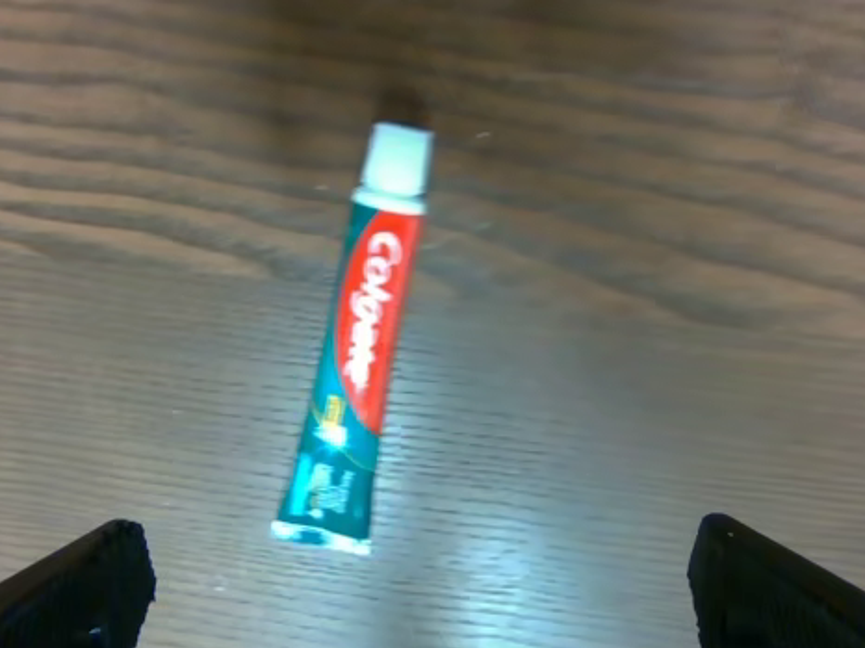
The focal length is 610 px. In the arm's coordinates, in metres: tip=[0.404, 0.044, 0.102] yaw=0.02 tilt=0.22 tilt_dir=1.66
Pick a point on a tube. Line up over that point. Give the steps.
Tube: pixel (355, 344)
Where the gripper would land: (407, 358)
Gap right in the picture ≈ -0.016 m
Gap up in the picture ≈ 0.010 m
Picture right, in the arm's axes = (cos(yaw), sin(yaw)) = (cos(0.02), sin(0.02)) = (1.000, 0.020)
Picture up, in the arm's axes = (-sin(yaw), cos(yaw)) = (-0.020, 1.000)
Move = gap right × picture right + gap up × picture up = -0.016 × (1.000, 0.020) + 0.010 × (-0.020, 1.000) = (-0.016, 0.010) m
Goal = tip + move = (0.404, 0.044) + (-0.016, 0.010) = (0.388, 0.054) m
Distance to move = √((-0.016)² + 0.010²) = 0.019 m
Already lined up (within 0.02 m)? 0.019 < 0.02, so yes
